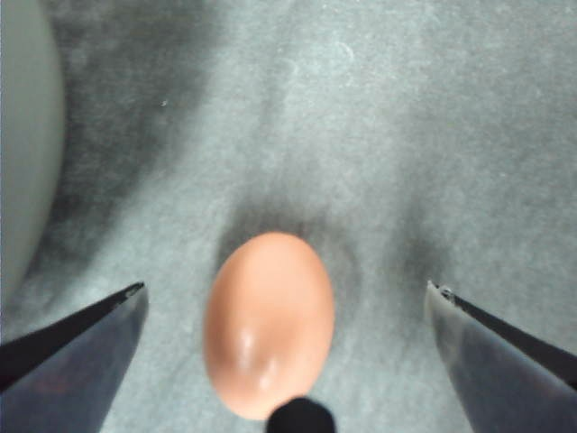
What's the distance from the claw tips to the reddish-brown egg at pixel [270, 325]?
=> 1.5 cm.
